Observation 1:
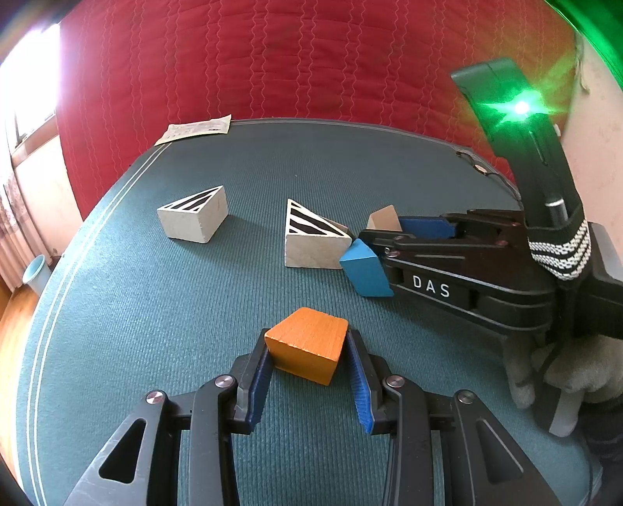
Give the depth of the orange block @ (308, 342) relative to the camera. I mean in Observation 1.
Along the camera's viewing axis, the orange block @ (308, 342) is 9.3 cm out.

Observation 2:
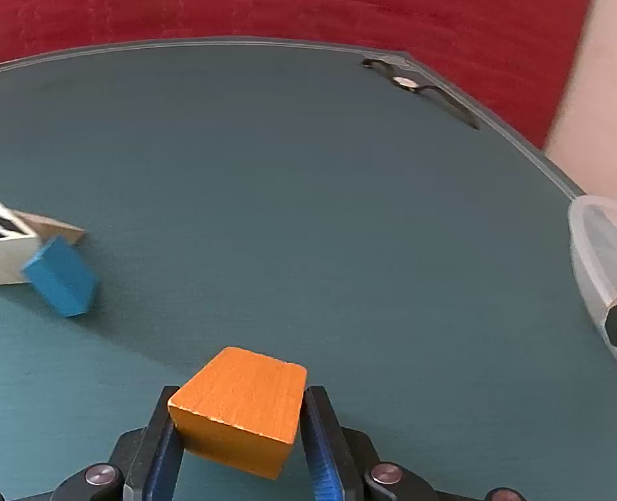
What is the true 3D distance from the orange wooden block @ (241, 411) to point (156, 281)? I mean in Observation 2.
The actual distance between the orange wooden block @ (241, 411) and point (156, 281) is close to 11.3 cm.

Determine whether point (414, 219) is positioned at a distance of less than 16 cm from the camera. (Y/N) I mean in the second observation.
N.

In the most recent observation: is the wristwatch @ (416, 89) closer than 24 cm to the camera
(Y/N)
N.

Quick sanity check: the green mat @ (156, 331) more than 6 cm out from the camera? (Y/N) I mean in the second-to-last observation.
Y.

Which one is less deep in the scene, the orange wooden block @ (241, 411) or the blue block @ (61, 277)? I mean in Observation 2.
From the camera's viewpoint, the closer of the orange wooden block @ (241, 411) and the blue block @ (61, 277) is the orange wooden block.

